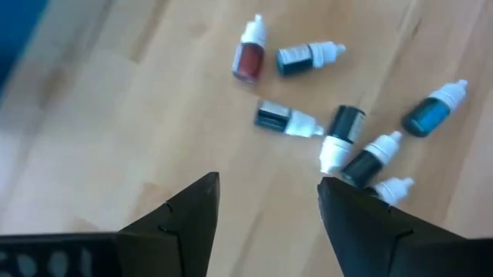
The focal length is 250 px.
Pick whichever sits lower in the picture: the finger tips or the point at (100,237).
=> the point at (100,237)
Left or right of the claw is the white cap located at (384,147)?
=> right
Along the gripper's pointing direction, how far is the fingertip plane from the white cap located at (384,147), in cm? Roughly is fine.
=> 6
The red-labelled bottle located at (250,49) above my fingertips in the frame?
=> yes
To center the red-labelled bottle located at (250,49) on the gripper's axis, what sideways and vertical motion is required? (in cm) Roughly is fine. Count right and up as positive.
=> [-1, 6]
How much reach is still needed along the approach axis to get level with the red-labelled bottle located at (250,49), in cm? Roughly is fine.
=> 9
